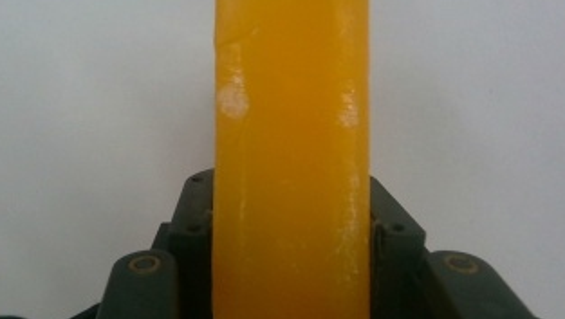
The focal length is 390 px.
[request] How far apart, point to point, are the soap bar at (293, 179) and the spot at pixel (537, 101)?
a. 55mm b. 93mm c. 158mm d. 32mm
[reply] c. 158mm
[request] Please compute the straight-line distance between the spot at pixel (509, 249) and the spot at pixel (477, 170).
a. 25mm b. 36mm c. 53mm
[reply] b. 36mm
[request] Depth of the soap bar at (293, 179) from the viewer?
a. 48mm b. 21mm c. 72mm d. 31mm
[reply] c. 72mm
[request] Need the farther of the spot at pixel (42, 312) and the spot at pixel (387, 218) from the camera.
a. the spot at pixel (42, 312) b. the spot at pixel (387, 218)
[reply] a. the spot at pixel (42, 312)
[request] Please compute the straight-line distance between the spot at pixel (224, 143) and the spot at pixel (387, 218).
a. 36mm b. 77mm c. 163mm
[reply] a. 36mm
